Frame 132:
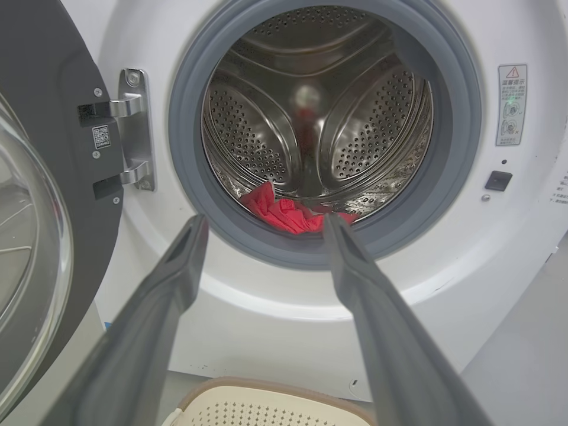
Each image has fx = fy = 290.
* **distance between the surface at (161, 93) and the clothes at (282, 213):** 22 centimeters
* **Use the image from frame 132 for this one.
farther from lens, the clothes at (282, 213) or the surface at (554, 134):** the clothes at (282, 213)
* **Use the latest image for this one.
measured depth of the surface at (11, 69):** 19 centimeters
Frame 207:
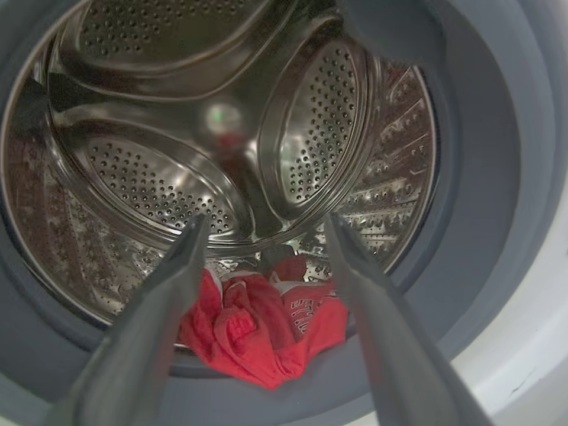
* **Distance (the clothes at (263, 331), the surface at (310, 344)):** 4 centimeters
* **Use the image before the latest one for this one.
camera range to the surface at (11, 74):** 19 centimeters
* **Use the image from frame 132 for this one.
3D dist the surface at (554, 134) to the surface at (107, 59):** 46 centimeters
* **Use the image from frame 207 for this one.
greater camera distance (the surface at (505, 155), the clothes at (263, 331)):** the clothes at (263, 331)
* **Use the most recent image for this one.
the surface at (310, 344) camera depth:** 24 centimeters
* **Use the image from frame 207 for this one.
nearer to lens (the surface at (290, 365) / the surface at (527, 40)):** the surface at (527, 40)
